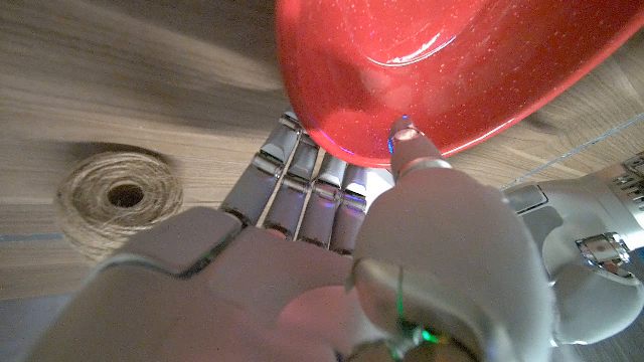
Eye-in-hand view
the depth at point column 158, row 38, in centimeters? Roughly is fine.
11 centimeters
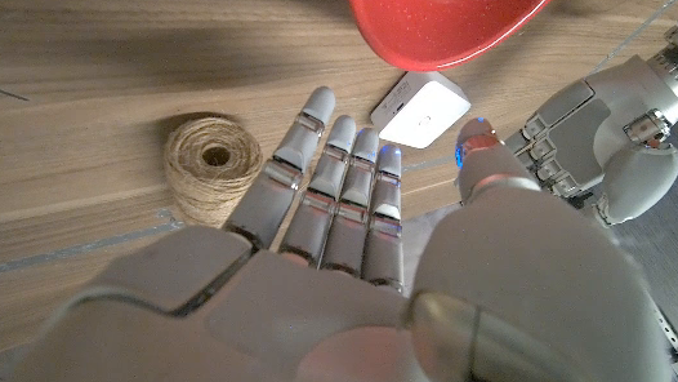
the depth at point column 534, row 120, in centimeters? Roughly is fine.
28 centimeters
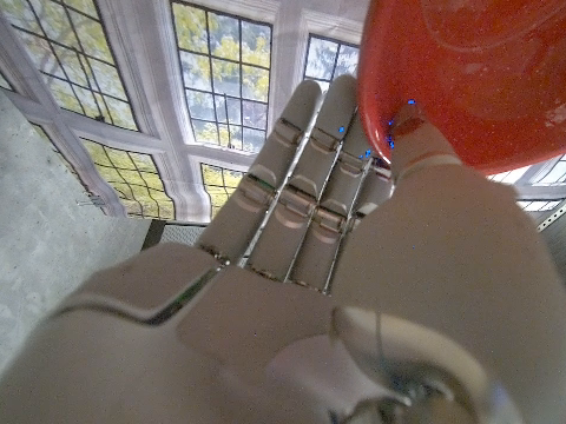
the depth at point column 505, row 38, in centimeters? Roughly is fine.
12 centimeters
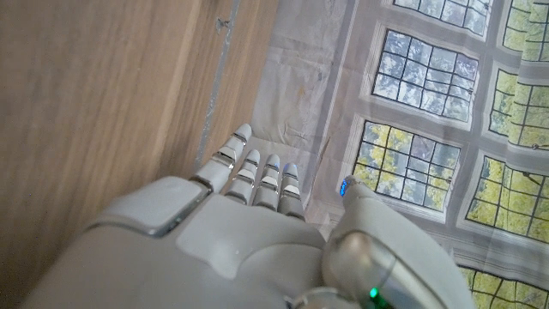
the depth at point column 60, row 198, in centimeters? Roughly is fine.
9 centimeters
